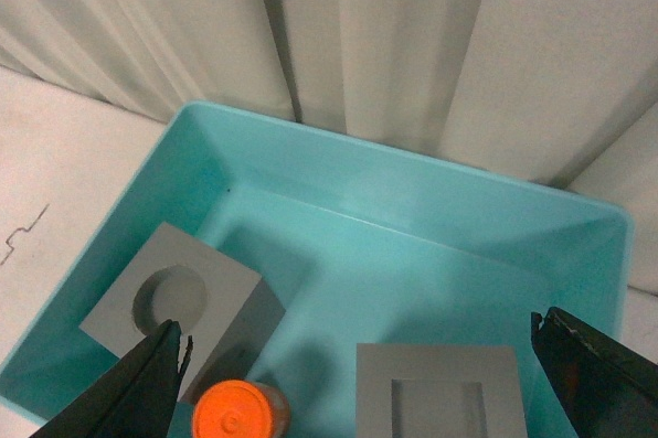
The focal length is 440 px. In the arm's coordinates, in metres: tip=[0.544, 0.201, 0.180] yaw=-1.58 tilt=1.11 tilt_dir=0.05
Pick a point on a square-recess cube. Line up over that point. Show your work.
Square-recess cube: at (443, 419)
Going straight down, the gripper lands at: (354, 431)
Gap right in the image ~ 0.050 m
Gap up in the image ~ 0.006 m
Image right, in the arm's axes = (cos(yaw), sin(yaw)) = (cos(-1.58), sin(-1.58)) = (-0.009, -1.000)
Image up, in the arm's axes = (-sin(yaw), cos(yaw)) = (1.000, -0.009)
Move = gap right * image right + gap up * image up = 0.050 * (-0.009, -1.000) + 0.006 * (1.000, -0.009) = (0.006, -0.050) m
Target = tip + move = (0.544, 0.201) + (0.006, -0.050) = (0.550, 0.151) m
Length of the move = sqrt(0.006**2 + (-0.050)**2) = 0.050 m
Lined up before moving (within 0.02 m)? 0.050 >= 0.02, so no
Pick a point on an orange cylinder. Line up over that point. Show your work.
Orange cylinder: at (240, 424)
Going straight down, the gripper lands at: (354, 431)
Gap right in the image ~ -0.064 m
Gap up in the image ~ 0.003 m
Image right, in the arm's axes = (cos(yaw), sin(yaw)) = (cos(-1.58), sin(-1.58)) = (-0.009, -1.000)
Image up, in the arm's axes = (-sin(yaw), cos(yaw)) = (1.000, -0.009)
Move = gap right * image right + gap up * image up = -0.064 * (-0.009, -1.000) + 0.003 * (1.000, -0.009) = (0.004, 0.064) m
Target = tip + move = (0.544, 0.201) + (0.004, 0.064) = (0.548, 0.265) m
Length of the move = sqrt(0.004**2 + 0.064**2) = 0.064 m
Lined up before moving (within 0.02 m)? 0.064 >= 0.02, so no
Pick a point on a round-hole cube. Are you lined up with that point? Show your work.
Round-hole cube: at (178, 308)
Going straight down, the gripper lands at: (354, 431)
Gap right in the image ~ -0.114 m
Gap up in the image ~ 0.077 m
Image right, in the arm's axes = (cos(yaw), sin(yaw)) = (cos(-1.58), sin(-1.58)) = (-0.009, -1.000)
Image up, in the arm's axes = (-sin(yaw), cos(yaw)) = (1.000, -0.009)
Move = gap right * image right + gap up * image up = -0.114 * (-0.009, -1.000) + 0.077 * (1.000, -0.009) = (0.078, 0.113) m
Target = tip + move = (0.544, 0.201) + (0.078, 0.113) = (0.622, 0.314) m
Length of the move = sqrt(0.078**2 + 0.113**2) = 0.137 m
Lined up (within 0.02 m)? 0.137 >= 0.02, so no
